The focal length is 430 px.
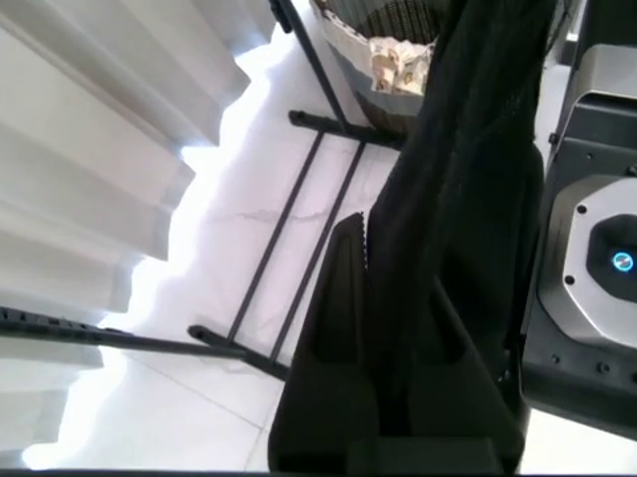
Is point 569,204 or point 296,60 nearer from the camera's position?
point 569,204

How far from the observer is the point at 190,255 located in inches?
51.24

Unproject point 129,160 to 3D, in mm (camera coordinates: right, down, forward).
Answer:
(-501, -205, 1149)

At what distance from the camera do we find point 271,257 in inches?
49.35

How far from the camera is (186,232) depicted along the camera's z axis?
1326 mm

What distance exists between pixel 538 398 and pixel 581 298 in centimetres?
8.5

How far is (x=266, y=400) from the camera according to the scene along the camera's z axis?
3.655 feet

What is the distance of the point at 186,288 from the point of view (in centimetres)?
127.1

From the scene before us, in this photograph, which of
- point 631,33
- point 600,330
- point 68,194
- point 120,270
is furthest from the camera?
point 120,270

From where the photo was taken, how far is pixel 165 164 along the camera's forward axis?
1258 mm

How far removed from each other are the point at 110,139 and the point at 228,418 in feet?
2.531

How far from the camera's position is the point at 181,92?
1.214m

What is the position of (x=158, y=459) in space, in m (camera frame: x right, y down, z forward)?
(-0.418, 0.577, 1.125)

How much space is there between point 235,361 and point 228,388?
73 millimetres

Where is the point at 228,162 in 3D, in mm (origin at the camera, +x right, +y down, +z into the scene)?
(-285, -241, 1373)

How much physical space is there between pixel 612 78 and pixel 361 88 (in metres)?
0.773

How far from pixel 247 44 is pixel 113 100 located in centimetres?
49.6

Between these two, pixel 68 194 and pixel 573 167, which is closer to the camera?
pixel 573 167

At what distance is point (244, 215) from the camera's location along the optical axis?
1.308 metres

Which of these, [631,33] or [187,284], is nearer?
[631,33]

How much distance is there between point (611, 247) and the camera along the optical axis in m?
0.344

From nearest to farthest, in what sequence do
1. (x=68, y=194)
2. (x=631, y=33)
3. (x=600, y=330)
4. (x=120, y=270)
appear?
(x=600, y=330), (x=631, y=33), (x=68, y=194), (x=120, y=270)

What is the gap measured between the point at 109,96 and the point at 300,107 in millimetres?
560
